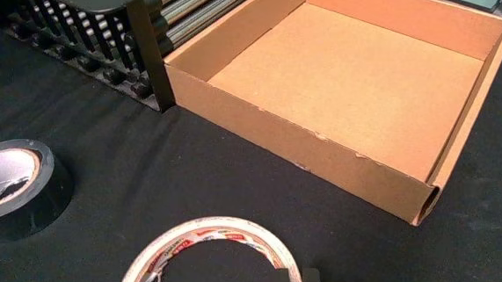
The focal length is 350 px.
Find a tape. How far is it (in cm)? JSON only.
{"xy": [36, 184], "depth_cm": 19.6}
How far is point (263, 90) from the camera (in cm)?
28.0
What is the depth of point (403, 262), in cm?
19.2
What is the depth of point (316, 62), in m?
0.303
